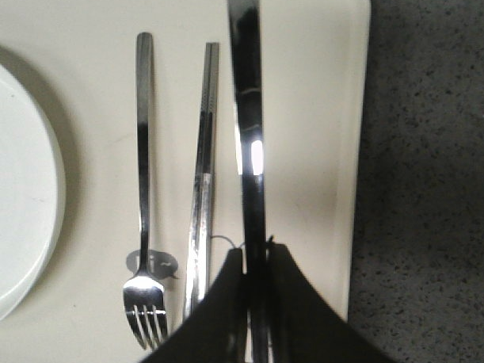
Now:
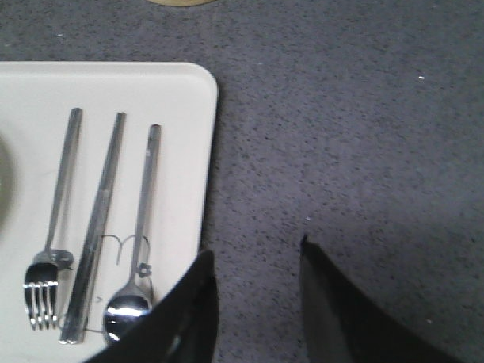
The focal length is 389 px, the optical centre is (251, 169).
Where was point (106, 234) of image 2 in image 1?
[215, 235]
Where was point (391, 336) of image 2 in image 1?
on the gripper
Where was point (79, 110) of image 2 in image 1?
[148, 36]
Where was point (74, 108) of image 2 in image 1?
[141, 33]
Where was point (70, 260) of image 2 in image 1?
[173, 266]
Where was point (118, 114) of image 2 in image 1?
[208, 45]
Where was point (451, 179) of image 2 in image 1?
out of view
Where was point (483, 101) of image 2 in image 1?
out of view
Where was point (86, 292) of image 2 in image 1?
hidden
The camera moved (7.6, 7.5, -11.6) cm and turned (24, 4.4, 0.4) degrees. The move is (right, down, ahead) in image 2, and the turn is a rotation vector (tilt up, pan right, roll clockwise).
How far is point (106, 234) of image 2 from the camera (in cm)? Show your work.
In image 1: (215, 235)
Lens distortion: small
Corrected for the turn = (215, 235) rotated by (-24, -4.4, -0.4) degrees = (176, 430)
Parallax in y = 430 − 234 = 196 px
Pixels from centre = 430 − 169 = 261 px
Depth = (focal length × move down − pixels from centre × move ahead) / parallax = (389 × 7.5 − 261 × (-11.6)) / 196 = (2917.5 − (-3027.6)) / 196 = 5945.1 / 196 = 30.3 cm
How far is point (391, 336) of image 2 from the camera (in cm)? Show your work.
In image 1: it moves with the camera, so can't triangulate
Depth by eye ≈ 6.9 cm
